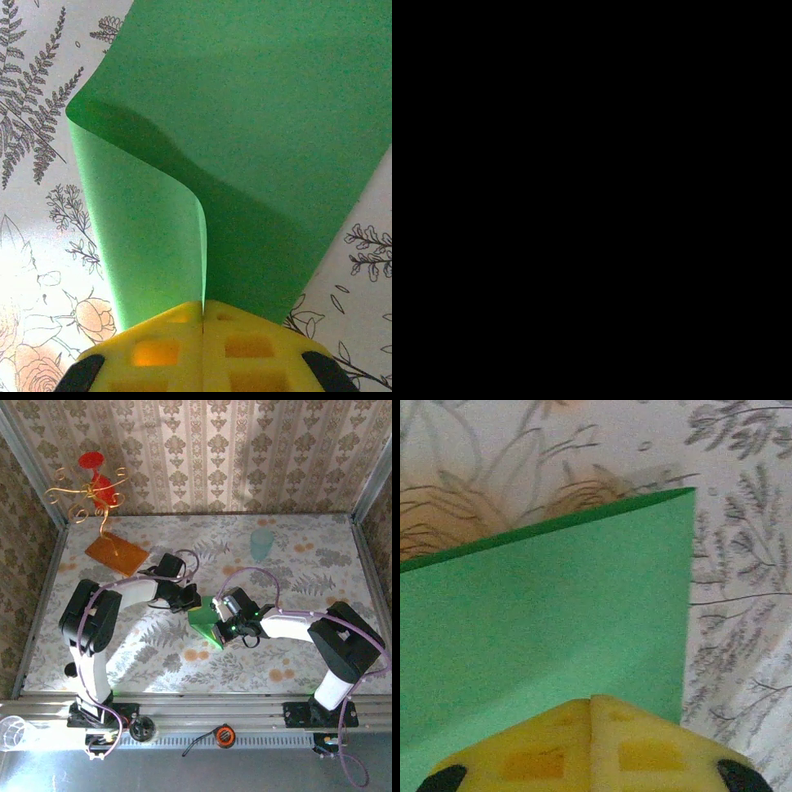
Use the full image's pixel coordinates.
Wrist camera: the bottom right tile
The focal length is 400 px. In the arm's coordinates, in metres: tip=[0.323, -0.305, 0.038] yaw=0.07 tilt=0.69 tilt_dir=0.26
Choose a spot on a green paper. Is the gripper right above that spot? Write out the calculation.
Green paper: pixel (508, 620)
Spot straight below the gripper: (551, 684)
Offset right in the image ≈ -0.010 m
Offset up in the image ≈ 0.023 m
Image right, in the arm's axes = (cos(yaw), sin(yaw)) = (cos(0.07), sin(0.07)) = (0.998, 0.070)
Image up, in the arm's axes = (-sin(yaw), cos(yaw)) = (-0.070, 0.998)
Move = offset right * image right + offset up * image up = -0.010 * (0.998, 0.070) + 0.023 * (-0.070, 0.998) = (-0.012, 0.022) m
New position = tip + move = (0.323, -0.305) + (-0.012, 0.022) = (0.311, -0.283) m
Length of the move = sqrt((-0.012)^2 + 0.022^2) = 0.025 m
Lined up (within 0.02 m)? 0.025 >= 0.02, so no
